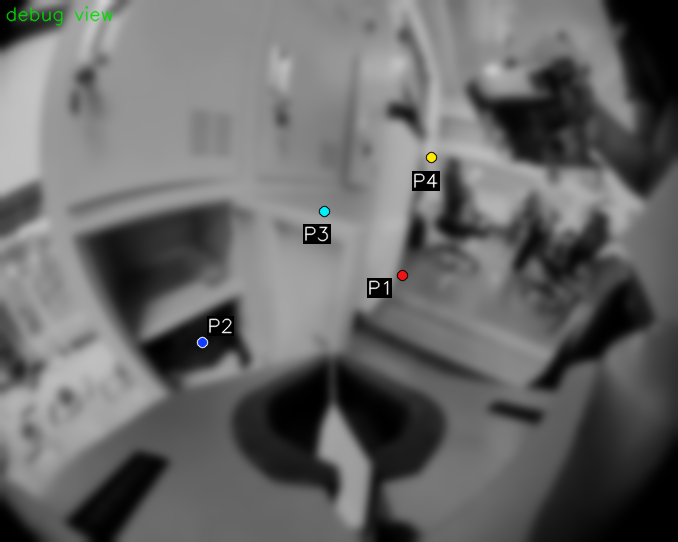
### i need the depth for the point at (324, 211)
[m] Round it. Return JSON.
{"value_m": 0.5}

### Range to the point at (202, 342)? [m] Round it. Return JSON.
{"value_m": 0.4}

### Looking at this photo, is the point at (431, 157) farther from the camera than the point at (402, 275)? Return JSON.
{"value": true}

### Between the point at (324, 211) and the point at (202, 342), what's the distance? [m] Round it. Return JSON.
{"value_m": 0.5}

